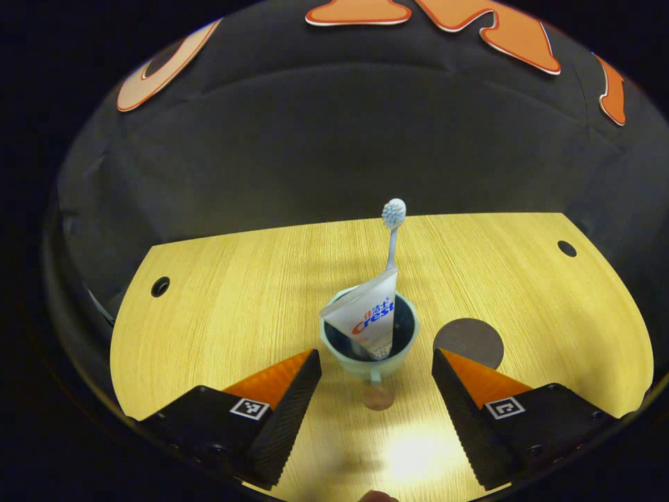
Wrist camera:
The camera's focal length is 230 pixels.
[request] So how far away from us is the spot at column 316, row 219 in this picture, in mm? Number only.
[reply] 422
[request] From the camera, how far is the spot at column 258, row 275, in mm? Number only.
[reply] 352
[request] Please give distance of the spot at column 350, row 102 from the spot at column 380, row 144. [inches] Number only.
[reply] 3.6
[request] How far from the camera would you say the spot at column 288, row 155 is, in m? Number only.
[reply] 0.319
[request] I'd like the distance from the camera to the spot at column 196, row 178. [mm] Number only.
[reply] 336
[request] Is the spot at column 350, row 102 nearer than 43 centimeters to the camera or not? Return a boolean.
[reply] True
